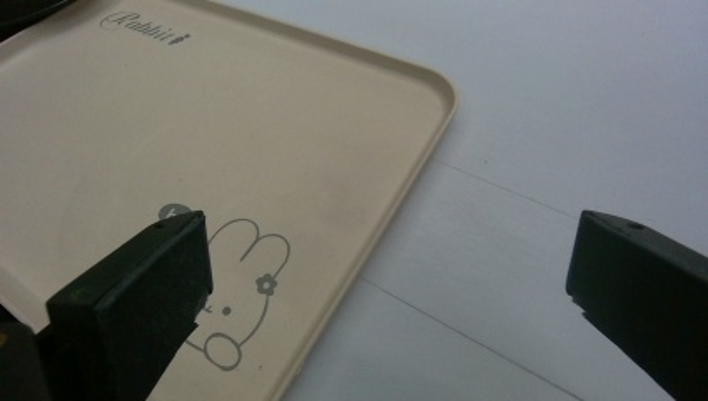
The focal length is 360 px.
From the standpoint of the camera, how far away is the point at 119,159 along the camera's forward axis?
0.825ft

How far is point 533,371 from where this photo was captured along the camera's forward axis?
0.170 m

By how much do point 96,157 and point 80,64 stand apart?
11.9 cm

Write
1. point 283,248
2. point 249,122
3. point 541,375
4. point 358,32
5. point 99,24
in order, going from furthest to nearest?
point 99,24, point 358,32, point 249,122, point 283,248, point 541,375

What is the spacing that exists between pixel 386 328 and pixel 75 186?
223 millimetres

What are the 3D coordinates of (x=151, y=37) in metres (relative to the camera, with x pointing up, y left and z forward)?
(0.148, 0.184, 0.327)

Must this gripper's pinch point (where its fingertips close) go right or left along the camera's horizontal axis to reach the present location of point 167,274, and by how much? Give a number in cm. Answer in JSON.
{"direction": "left", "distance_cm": 4.6}

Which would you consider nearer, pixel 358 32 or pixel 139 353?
pixel 139 353

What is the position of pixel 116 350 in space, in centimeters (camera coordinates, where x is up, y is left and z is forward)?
(-2.4, 3.8, 5.8)

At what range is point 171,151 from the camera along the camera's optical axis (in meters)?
0.252

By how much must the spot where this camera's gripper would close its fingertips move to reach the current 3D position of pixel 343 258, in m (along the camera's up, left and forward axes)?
(-0.026, 0.015, 0.091)

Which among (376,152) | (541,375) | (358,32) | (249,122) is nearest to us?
(541,375)

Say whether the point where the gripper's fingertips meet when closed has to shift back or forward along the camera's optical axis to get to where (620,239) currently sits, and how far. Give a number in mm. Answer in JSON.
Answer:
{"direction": "back", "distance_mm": 34}

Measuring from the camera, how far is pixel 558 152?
237 mm

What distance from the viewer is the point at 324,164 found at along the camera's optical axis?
239mm

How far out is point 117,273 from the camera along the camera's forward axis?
0.207 ft

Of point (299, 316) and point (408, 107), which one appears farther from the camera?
point (408, 107)

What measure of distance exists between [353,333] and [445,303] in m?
0.050

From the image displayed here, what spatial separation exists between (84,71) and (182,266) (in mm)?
324

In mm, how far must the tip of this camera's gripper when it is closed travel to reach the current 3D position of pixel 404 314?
93

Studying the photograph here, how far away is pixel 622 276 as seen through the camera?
7.8 cm

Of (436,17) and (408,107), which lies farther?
(436,17)

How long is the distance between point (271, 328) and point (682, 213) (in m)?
0.242

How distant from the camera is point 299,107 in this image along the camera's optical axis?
268mm

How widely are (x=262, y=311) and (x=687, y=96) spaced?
0.321 metres

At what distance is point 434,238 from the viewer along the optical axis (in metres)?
0.209

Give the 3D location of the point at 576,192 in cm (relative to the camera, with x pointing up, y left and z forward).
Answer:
(0.4, -13.6, 22.0)
